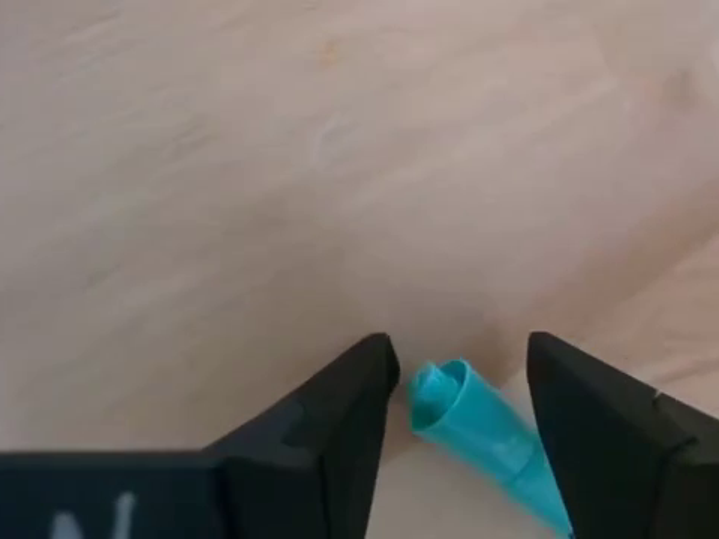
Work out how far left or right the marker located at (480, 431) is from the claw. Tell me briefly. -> Roughly 3 mm right for the marker located at (480, 431).
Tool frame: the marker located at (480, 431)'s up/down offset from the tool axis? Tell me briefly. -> The marker located at (480, 431) is 10 mm down.
